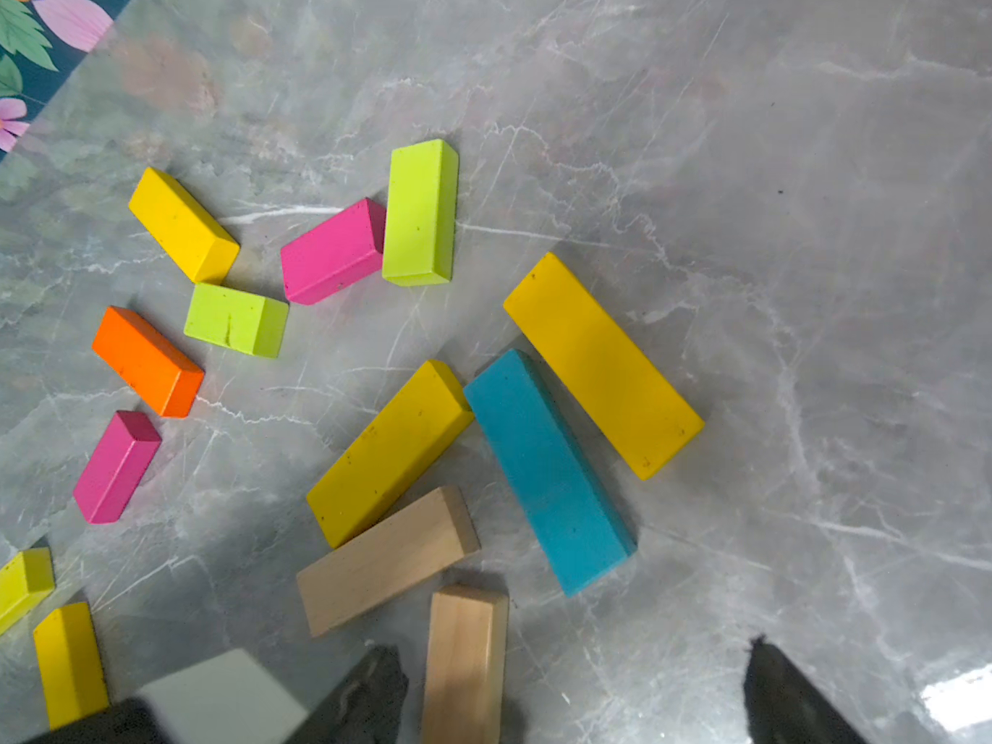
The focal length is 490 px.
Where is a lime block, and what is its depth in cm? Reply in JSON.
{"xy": [419, 212], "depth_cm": 22.8}
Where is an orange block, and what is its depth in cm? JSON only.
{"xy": [146, 362], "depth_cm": 29.2}
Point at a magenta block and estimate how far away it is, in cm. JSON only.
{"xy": [330, 252], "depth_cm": 24.5}
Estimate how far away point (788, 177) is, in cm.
18.0
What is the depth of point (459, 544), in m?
0.203
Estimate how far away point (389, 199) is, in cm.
23.5
